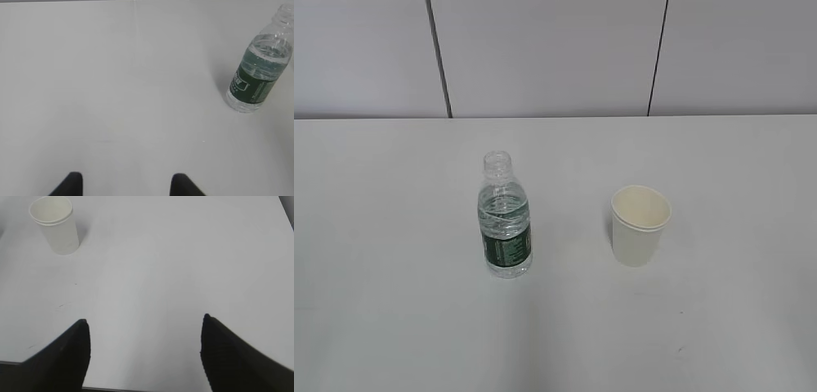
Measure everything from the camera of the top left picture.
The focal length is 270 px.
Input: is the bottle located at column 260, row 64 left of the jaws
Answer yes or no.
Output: no
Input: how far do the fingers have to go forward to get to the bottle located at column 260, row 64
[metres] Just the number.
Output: 0.280
